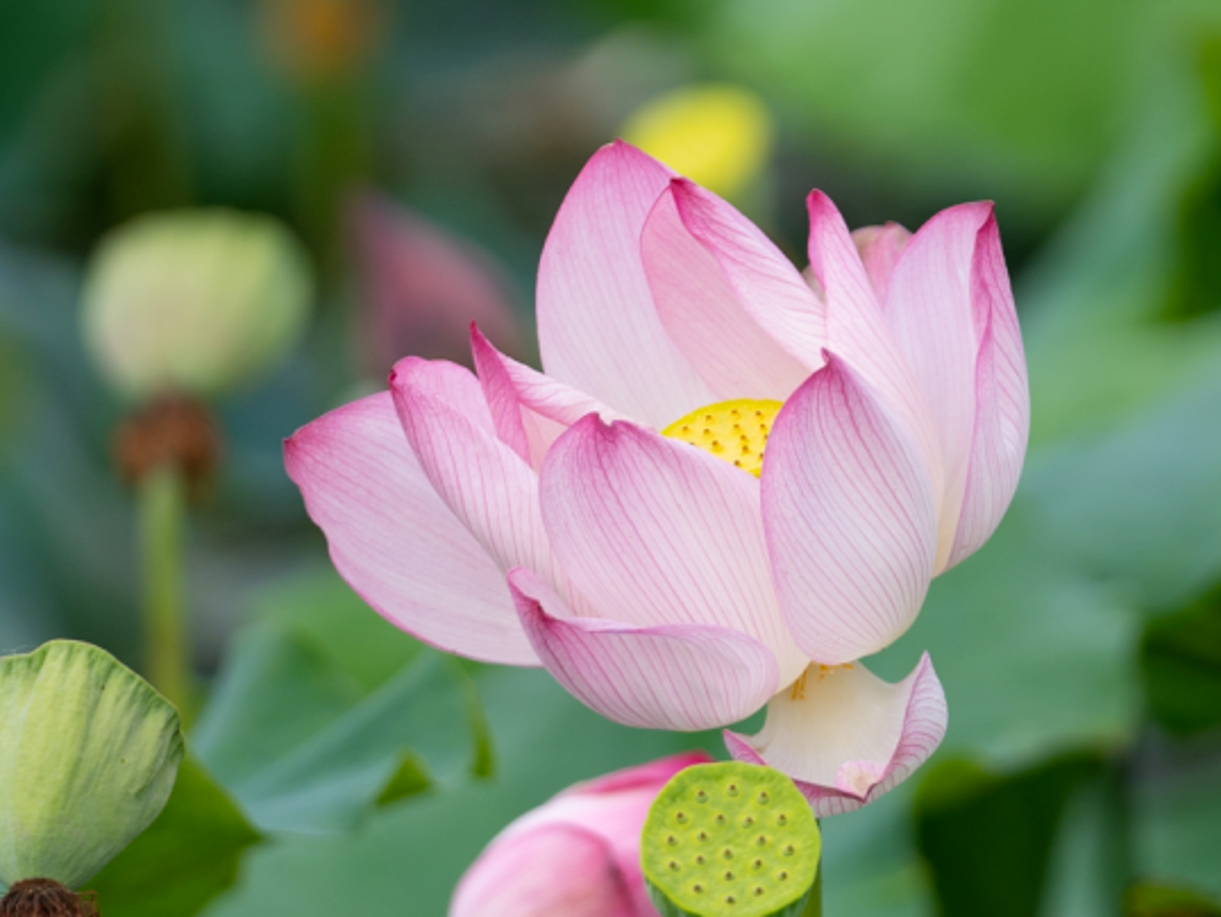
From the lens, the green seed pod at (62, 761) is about 848 mm away.
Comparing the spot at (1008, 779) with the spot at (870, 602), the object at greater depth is the spot at (1008, 779).
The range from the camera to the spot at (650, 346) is 917 mm.
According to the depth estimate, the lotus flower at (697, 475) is 815 mm from the camera.
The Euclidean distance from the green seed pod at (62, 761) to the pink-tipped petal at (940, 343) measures 244 mm.
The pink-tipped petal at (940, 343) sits 838 mm from the camera.
